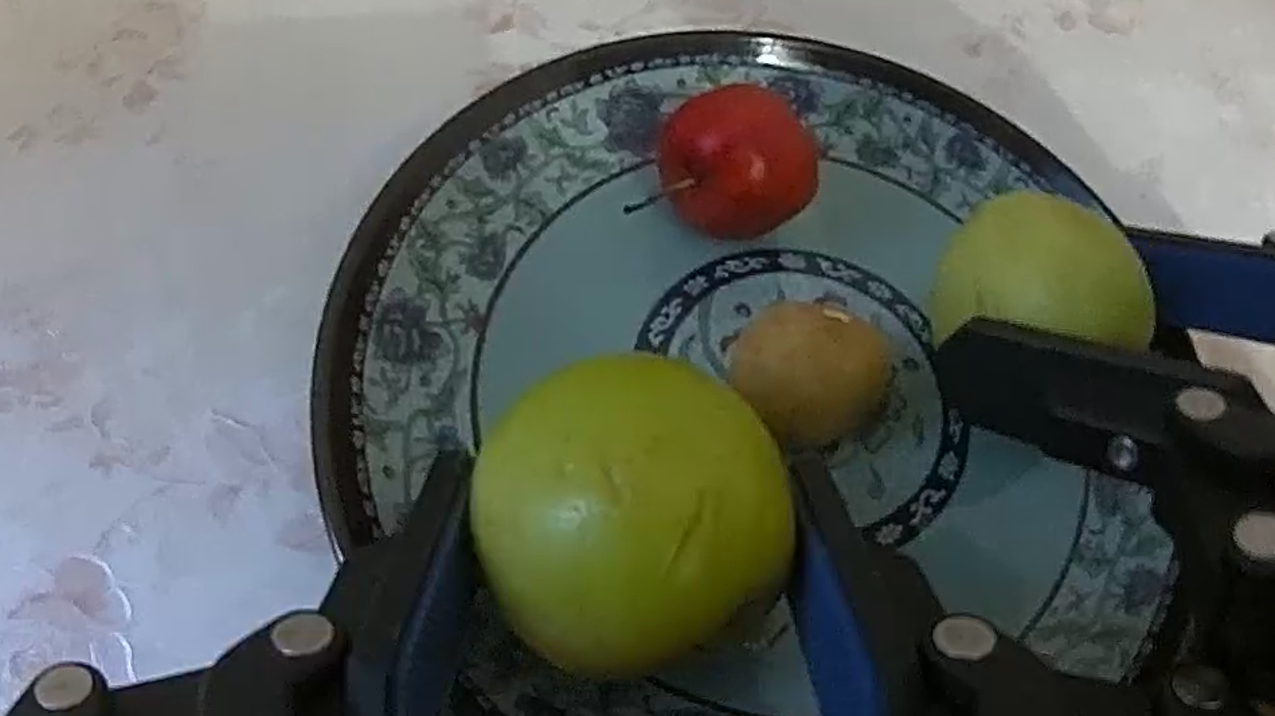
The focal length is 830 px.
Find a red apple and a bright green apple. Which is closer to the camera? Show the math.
Red apple: at (736, 153), depth ≈ 15.3 cm
Bright green apple: at (632, 492), depth ≈ 9.2 cm
Compare the depths: 9.2 < 15.3
Closer to the camera: bright green apple
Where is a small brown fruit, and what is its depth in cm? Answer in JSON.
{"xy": [810, 366], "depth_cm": 13.1}
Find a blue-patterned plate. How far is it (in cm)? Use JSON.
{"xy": [505, 255], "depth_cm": 16.0}
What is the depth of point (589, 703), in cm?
11.0
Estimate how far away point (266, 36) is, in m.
0.209
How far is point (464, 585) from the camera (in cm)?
9.8
